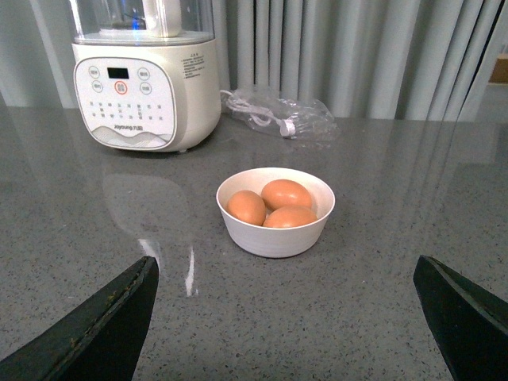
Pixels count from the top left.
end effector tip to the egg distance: 24 cm
